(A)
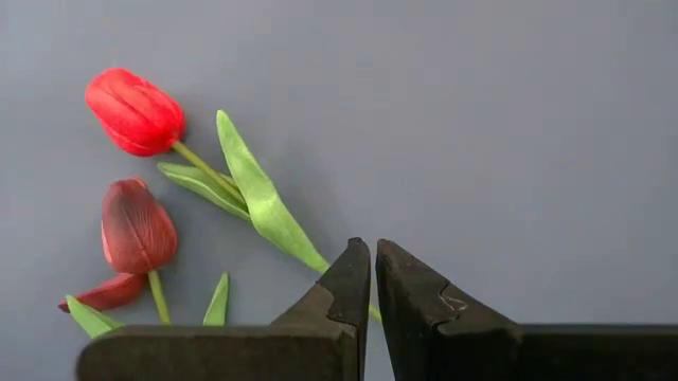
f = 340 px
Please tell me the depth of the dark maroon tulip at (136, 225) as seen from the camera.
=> Approx. 0.161 m
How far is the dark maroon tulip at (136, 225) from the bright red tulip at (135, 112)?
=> Approx. 0.054 m
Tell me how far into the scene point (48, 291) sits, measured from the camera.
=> Approx. 0.180 m
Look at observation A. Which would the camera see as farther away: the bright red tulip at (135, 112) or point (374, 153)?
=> Point (374, 153)
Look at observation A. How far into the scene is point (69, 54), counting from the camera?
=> Approx. 0.191 m
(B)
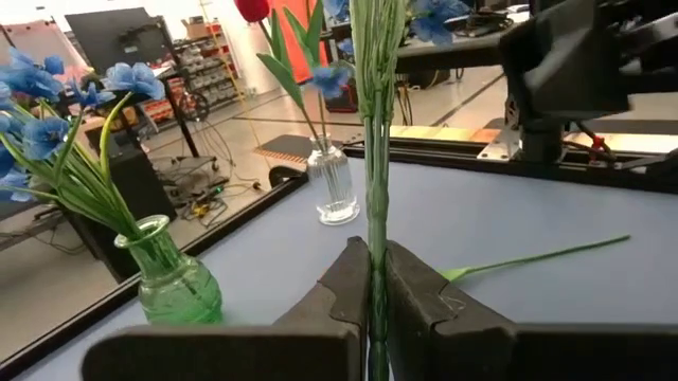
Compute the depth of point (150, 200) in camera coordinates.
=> Approx. 2.558 m
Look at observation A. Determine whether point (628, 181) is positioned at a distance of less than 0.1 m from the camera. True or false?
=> False
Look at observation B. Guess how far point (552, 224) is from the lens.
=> Approx. 0.398 m
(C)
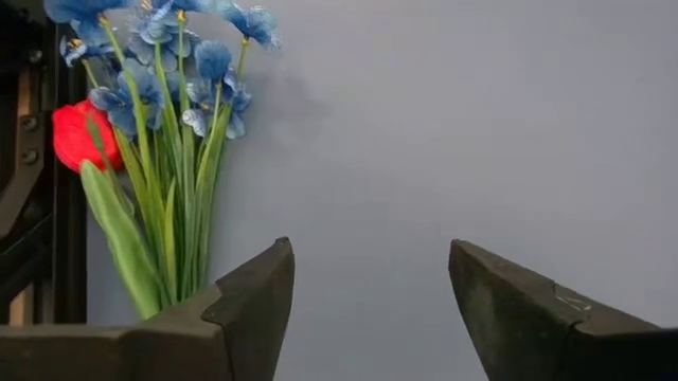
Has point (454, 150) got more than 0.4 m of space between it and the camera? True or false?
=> False
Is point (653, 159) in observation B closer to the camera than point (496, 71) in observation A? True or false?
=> False
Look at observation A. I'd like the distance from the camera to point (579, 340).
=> Approx. 0.035 m
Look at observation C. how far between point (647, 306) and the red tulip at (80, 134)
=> Approx. 0.295 m
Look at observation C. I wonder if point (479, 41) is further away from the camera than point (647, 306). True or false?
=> True
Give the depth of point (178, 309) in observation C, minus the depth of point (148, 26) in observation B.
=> -2.777 m
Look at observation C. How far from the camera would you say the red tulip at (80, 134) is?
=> Approx. 0.183 m
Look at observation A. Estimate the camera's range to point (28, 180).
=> Approx. 0.184 m
